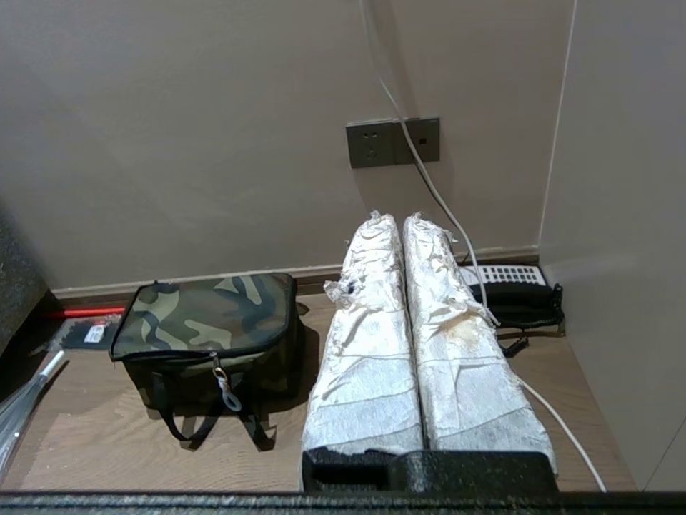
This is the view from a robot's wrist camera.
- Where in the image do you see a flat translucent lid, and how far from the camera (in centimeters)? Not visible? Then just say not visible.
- not visible
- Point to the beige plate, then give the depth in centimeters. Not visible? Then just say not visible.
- not visible
